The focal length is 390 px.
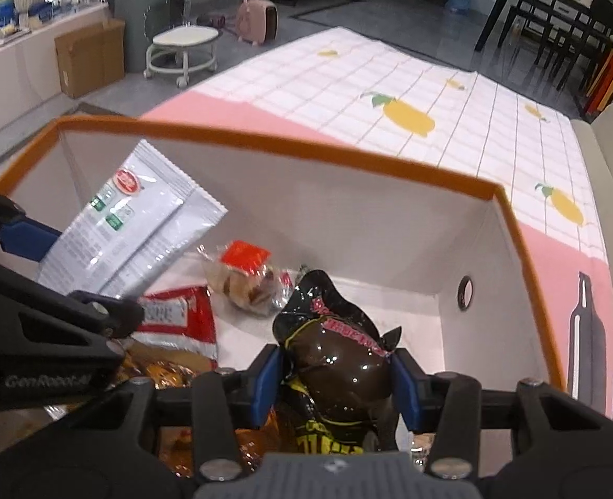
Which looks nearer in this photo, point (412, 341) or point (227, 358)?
point (227, 358)

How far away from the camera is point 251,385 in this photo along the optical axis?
3.85 inches

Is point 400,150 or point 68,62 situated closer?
point 400,150

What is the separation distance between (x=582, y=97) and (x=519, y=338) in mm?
3016

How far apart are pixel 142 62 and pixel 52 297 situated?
1614 mm

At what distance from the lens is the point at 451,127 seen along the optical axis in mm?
510

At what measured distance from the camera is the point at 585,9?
186.1 centimetres

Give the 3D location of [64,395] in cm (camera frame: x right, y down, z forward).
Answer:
(-6.8, 3.9, 8.9)

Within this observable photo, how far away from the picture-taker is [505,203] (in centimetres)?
20.5

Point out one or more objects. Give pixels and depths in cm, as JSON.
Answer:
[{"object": "red packet", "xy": [181, 323], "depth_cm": 23.0}, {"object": "orange-rimmed white box", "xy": [290, 145], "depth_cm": 21.5}, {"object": "dark brown wrapped snack", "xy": [343, 360], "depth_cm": 12.5}]

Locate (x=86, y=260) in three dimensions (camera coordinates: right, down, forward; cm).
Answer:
(-10.5, 0.4, 16.7)

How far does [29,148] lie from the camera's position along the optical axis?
0.627 feet

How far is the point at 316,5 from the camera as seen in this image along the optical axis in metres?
2.66

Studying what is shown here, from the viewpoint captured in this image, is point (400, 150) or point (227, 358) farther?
point (400, 150)

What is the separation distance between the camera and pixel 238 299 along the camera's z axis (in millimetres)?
253

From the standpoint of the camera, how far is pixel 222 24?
76.09 inches

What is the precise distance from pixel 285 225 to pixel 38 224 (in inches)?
6.07

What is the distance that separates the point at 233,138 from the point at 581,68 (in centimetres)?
393.4
